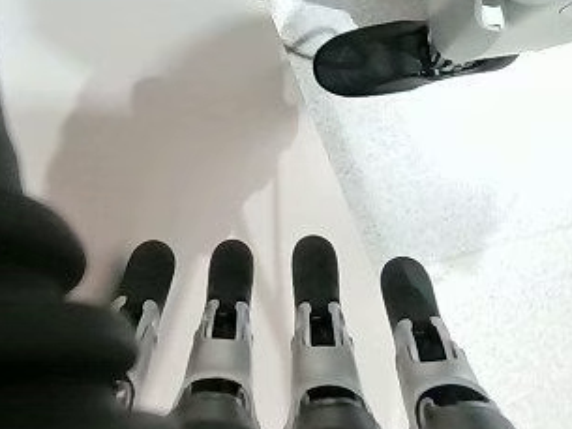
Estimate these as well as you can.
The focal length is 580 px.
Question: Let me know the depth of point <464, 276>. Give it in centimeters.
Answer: 59.5 centimeters

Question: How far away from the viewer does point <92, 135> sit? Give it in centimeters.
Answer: 14.1 centimeters

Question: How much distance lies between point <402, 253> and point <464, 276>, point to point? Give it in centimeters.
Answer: 6.1 centimeters

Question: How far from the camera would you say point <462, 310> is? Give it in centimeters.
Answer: 60.3 centimeters

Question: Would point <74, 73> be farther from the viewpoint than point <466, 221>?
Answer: Nope

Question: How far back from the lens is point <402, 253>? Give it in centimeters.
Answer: 59.6 centimeters

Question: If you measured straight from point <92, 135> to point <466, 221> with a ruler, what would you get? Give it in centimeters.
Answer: 49.3 centimeters

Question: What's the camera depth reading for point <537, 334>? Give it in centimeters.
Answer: 60.3 centimeters

